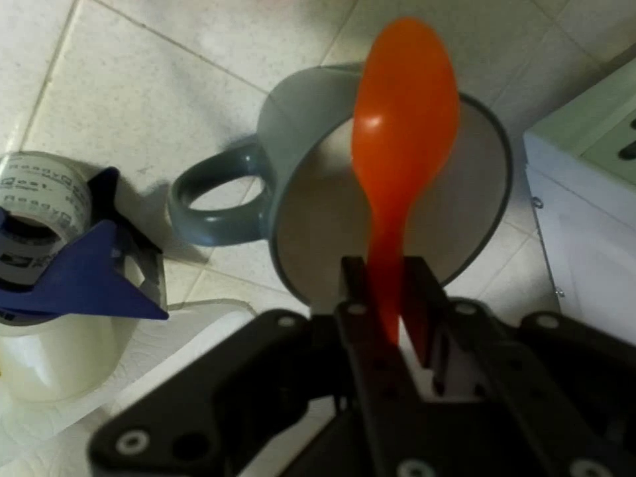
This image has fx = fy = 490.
The orange spoon at x=405, y=120 and the blue tape dispenser at x=76, y=285: which of them is farther from the lens?

the blue tape dispenser

Pixel x=64, y=112 further away than pixel x=635, y=38? True or false?

false

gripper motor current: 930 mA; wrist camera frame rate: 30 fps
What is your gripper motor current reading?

My gripper motor current is 930 mA.

please estimate depth for the cream tape roll at x=56, y=365
I need it in cm.

22.4 cm

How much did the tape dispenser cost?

I can't tell its price.

I'd like the distance from the camera to pixel x=332, y=154. I need it in cm.

16.3 cm

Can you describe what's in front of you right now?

I'm holding an orange spoon in my gripper above a grey mug on a light tiled surface. To the left is a blue tape dispenser with a roll that has printing on it, and at the right edge is part of a pale, box-shaped object.

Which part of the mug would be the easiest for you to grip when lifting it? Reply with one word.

Handle

